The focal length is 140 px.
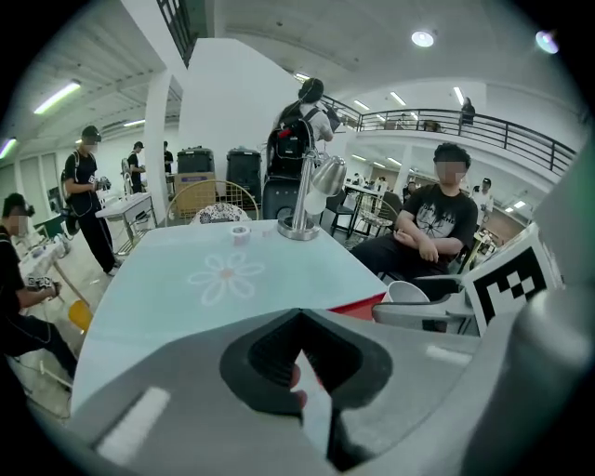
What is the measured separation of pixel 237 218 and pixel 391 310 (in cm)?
90.1

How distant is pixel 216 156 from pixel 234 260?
2780 millimetres

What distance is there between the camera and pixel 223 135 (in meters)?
2.031

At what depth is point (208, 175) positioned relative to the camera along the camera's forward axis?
67.61 inches

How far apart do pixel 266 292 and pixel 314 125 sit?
3.483ft

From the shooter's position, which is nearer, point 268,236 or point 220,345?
point 220,345

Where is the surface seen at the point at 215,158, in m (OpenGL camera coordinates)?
(-1.543, 1.489, -2.149)

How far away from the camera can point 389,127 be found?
331.4 centimetres

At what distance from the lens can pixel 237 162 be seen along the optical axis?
190.3 cm

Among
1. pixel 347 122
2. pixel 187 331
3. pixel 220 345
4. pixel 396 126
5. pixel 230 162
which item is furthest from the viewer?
pixel 347 122

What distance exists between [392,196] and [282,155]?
1.238 m

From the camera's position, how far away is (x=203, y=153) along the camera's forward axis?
164.9 centimetres

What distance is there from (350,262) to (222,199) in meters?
2.655

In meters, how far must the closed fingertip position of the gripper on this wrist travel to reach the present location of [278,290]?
0.159

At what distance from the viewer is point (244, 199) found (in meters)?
2.237

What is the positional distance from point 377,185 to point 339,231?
89.2cm

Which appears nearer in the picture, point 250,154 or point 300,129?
point 300,129

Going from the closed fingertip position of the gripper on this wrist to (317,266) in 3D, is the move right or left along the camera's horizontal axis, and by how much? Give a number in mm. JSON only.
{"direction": "right", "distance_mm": 36}

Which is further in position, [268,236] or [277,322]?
[268,236]

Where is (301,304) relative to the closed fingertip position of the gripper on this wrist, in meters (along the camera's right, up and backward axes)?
(-0.004, -0.062, -0.124)

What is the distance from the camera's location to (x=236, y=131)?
6.875ft

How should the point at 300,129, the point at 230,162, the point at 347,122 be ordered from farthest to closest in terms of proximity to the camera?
1. the point at 347,122
2. the point at 230,162
3. the point at 300,129

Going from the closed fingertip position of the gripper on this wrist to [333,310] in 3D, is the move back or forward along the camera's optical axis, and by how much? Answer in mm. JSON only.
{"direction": "forward", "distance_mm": 110}

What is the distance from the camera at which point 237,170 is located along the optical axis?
1.958m

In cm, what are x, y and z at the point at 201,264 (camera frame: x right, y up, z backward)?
(-21.9, -5.6, -27.5)

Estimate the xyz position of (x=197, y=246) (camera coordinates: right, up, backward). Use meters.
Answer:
(-0.268, -0.020, -0.323)

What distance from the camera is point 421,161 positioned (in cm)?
315.8
